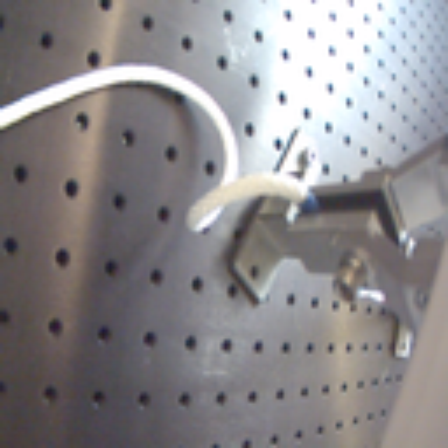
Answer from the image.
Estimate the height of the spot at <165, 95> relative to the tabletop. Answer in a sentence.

It's 0.0 cm up.

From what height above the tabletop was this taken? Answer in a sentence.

The camera is at 17.5 cm.

